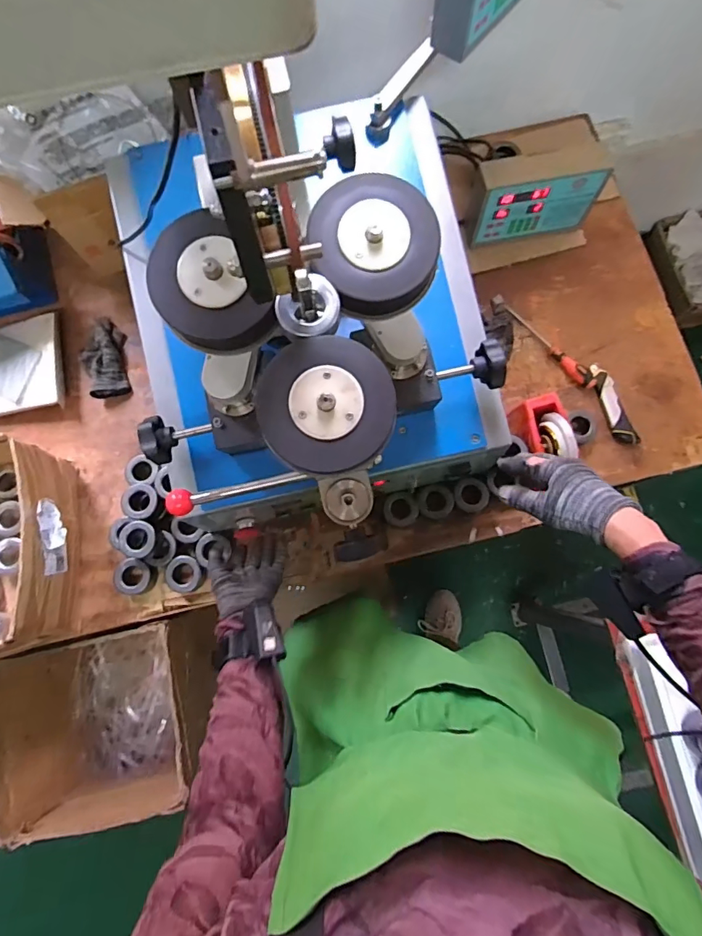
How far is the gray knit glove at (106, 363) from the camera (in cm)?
90.5
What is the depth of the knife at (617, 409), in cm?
87.9
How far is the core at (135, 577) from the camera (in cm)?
81.4
